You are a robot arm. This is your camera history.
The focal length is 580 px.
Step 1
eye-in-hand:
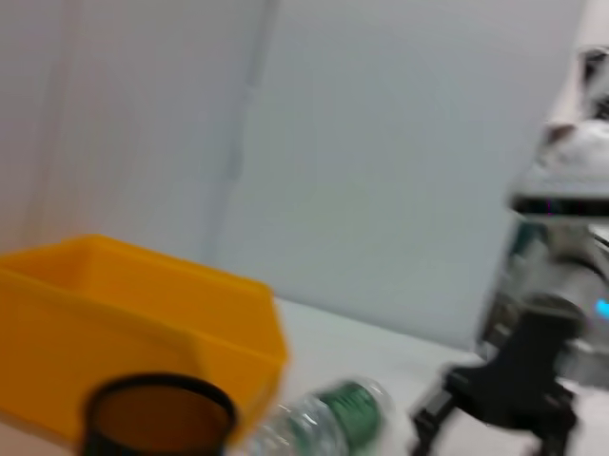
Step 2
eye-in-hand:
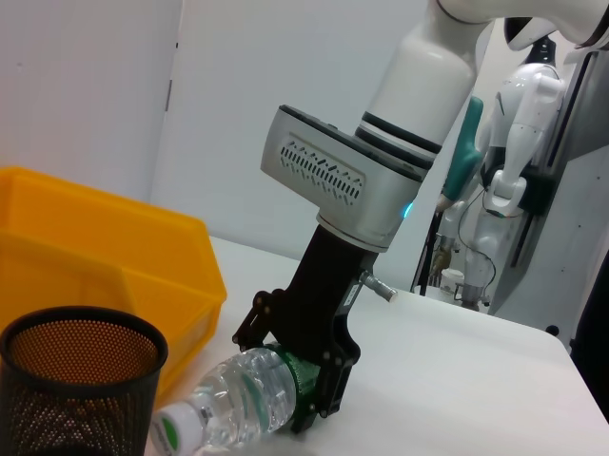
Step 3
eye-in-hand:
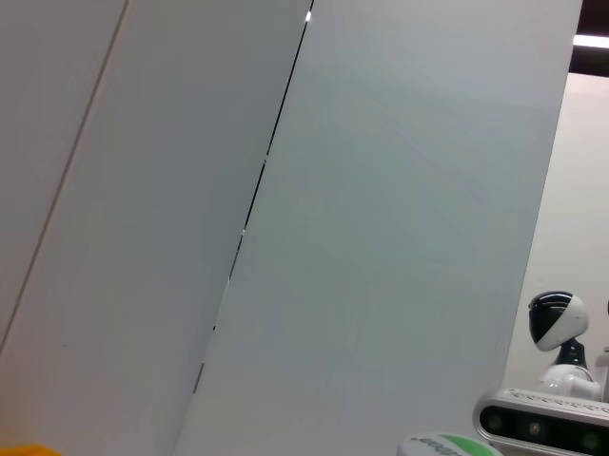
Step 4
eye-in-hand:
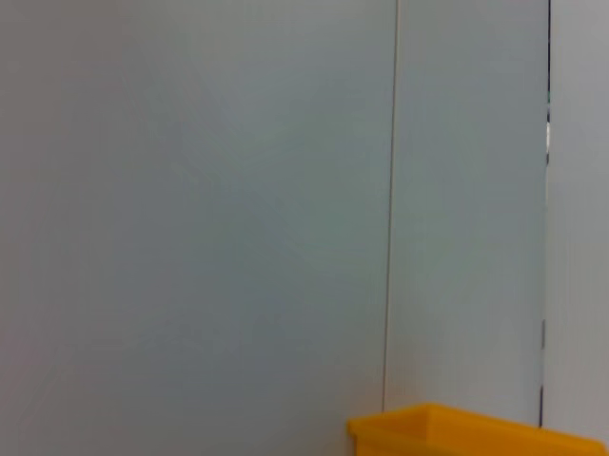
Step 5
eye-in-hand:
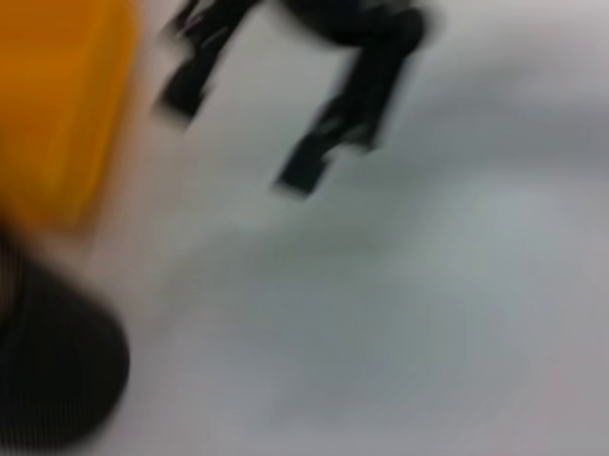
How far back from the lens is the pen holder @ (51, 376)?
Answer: The range from the camera to the pen holder @ (51, 376) is 23.7 centimetres.
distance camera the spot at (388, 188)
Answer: The depth at the spot at (388, 188) is 31.6 centimetres.
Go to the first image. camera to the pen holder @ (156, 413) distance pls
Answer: The picture puts the pen holder @ (156, 413) at a depth of 35.0 centimetres.
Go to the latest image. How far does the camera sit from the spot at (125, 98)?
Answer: Looking through the camera, the spot at (125, 98) is about 36.0 centimetres away.
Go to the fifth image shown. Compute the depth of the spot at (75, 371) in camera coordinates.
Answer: In camera coordinates, the spot at (75, 371) has a depth of 24.9 centimetres.
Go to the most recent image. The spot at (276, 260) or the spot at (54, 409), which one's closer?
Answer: Between the spot at (54, 409) and the spot at (276, 260), the one closer to the camera is the spot at (54, 409).
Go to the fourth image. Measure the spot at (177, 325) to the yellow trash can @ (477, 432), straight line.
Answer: A straight line from the spot at (177, 325) to the yellow trash can @ (477, 432) would be 34.7 centimetres long.
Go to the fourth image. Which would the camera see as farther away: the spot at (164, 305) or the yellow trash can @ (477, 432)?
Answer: Ranking the spot at (164, 305) and the yellow trash can @ (477, 432) by depth, the farther comes out as the yellow trash can @ (477, 432).
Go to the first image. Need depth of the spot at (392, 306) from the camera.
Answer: The camera is separated from the spot at (392, 306) by 81.8 centimetres.
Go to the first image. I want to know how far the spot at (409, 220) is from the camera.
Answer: The picture puts the spot at (409, 220) at a depth of 79.4 centimetres.
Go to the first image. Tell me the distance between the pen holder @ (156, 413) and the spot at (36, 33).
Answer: Measured in 3D, the distance from the pen holder @ (156, 413) to the spot at (36, 33) is 27.4 centimetres.
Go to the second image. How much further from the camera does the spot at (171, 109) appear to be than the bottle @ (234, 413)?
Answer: The distance from the camera to the spot at (171, 109) minus the distance to the bottle @ (234, 413) comes out to 45.7 centimetres.
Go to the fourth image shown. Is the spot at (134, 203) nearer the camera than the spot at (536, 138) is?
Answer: Yep.
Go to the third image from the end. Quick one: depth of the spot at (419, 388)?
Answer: From where the picture was taken, the spot at (419, 388) is about 76.2 centimetres away.
